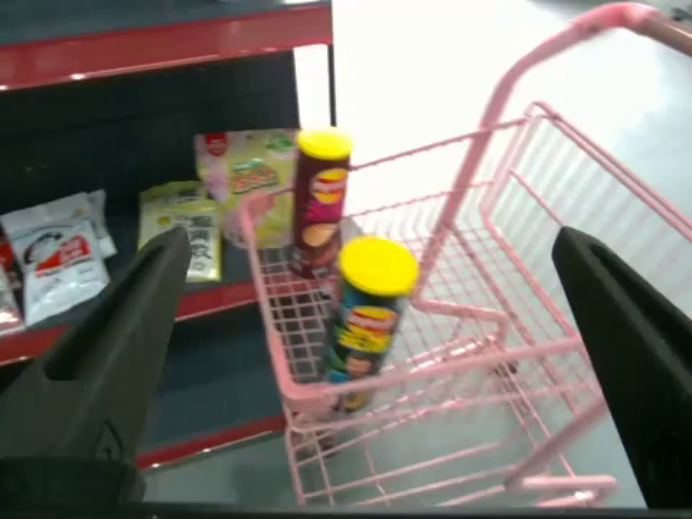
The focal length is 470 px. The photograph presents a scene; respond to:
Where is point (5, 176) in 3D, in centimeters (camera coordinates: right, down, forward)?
(-59.1, -14.4, 80.0)

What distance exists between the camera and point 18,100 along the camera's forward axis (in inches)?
28.51

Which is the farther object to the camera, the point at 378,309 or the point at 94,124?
the point at 94,124

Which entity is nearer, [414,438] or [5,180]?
[5,180]

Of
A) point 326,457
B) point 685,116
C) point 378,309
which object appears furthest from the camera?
point 685,116

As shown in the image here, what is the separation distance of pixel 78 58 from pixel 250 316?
0.743 metres

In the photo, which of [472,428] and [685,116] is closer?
[472,428]

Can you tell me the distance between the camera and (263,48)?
0.499 metres

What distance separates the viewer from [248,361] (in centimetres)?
104.6

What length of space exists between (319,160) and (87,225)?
48.1cm

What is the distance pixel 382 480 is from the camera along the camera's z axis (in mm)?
1005

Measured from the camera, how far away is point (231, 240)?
79.5cm

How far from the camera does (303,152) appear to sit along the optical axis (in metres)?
0.526

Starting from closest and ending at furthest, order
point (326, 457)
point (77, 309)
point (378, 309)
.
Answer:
point (378, 309) < point (77, 309) < point (326, 457)

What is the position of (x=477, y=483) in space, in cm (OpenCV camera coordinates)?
(28.6, 49.0, 104.4)

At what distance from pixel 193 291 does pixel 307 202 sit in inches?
11.34

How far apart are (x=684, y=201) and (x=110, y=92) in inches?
73.44

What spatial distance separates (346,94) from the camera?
2286 mm

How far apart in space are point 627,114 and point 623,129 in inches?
4.83

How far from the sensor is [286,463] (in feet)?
3.323

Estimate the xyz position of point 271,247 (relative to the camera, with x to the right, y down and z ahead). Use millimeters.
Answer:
(-127, -20, 802)

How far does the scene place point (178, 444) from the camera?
3.149 feet

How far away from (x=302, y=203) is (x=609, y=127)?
1925 mm
